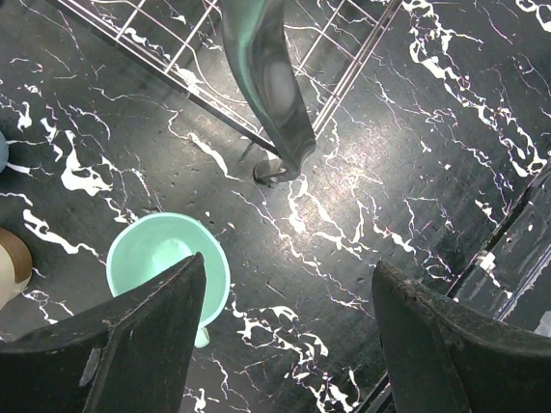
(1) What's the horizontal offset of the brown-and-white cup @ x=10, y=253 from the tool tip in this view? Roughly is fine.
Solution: Left by 0.20 meters.
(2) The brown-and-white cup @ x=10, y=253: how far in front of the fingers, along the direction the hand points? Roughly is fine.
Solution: 0.07 meters.
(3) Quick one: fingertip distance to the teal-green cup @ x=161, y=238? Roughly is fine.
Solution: 0.21 meters.
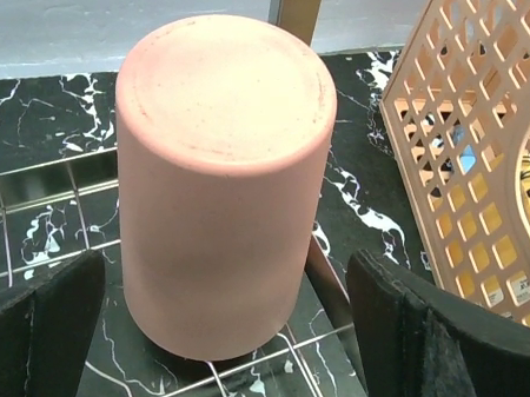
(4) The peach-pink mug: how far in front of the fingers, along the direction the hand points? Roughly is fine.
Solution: 0.02 meters.
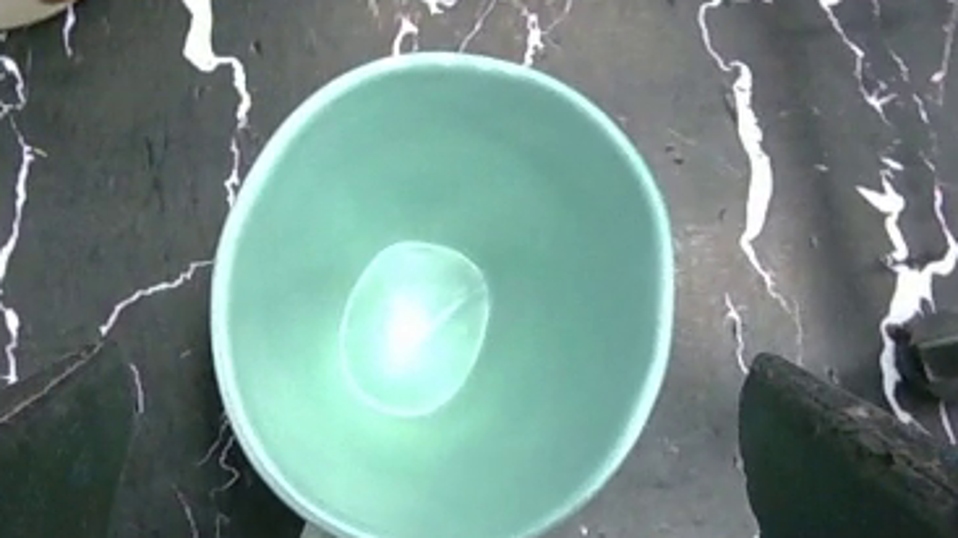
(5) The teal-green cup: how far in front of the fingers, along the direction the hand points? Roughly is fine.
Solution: 0.07 meters.
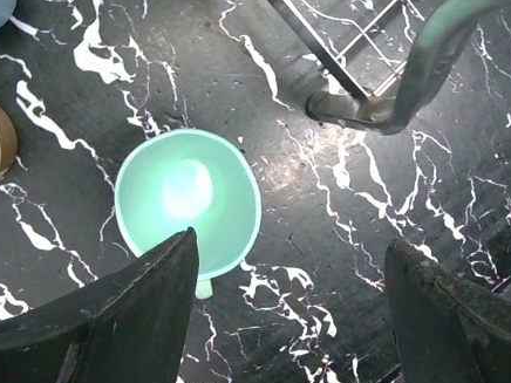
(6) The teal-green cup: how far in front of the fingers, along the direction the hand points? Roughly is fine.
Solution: 0.14 meters.
